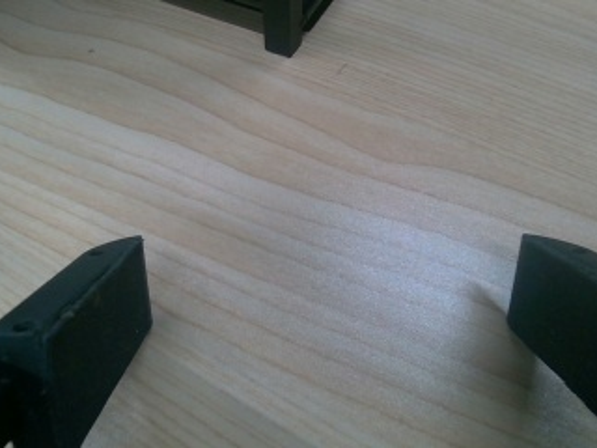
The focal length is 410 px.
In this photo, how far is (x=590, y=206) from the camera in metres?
0.102

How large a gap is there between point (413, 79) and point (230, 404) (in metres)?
0.102

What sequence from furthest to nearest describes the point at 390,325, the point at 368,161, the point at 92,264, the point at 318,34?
the point at 318,34
the point at 368,161
the point at 390,325
the point at 92,264

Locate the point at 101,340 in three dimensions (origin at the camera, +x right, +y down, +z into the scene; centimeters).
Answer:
(-3.0, 1.8, 6.1)

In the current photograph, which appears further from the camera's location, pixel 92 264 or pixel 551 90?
pixel 551 90

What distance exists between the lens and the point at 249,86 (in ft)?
0.395

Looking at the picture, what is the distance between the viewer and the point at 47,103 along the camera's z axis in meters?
0.116

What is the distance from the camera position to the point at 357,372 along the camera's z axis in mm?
82

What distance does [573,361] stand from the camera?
0.064 m

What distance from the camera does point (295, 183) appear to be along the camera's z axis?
10.4cm

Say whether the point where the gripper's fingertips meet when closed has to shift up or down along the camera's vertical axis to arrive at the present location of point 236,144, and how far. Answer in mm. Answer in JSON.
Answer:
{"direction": "up", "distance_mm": 28}

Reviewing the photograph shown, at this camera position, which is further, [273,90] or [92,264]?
[273,90]

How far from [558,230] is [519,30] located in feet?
0.248

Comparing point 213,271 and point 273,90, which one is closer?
point 213,271

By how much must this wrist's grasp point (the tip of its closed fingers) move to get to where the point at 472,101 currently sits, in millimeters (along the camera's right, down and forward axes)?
(45, -42, 6)

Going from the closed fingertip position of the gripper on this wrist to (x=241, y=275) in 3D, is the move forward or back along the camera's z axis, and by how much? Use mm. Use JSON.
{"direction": "back", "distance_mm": 21}

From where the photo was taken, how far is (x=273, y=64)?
125mm

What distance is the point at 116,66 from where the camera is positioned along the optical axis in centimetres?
12.4

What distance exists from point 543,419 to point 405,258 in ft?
0.132

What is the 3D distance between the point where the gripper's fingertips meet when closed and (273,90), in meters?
0.048

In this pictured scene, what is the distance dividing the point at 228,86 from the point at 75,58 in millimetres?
51

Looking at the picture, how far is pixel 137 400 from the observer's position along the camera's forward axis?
79mm

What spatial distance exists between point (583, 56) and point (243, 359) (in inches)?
5.38

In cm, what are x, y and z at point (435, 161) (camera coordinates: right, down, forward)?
(3.6, -1.7, 10.8)

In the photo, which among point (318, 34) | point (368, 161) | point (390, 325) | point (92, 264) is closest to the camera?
point (92, 264)

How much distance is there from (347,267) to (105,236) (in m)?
0.058

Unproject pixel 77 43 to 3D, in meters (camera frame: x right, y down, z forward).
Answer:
(-0.072, -0.058, 0.129)
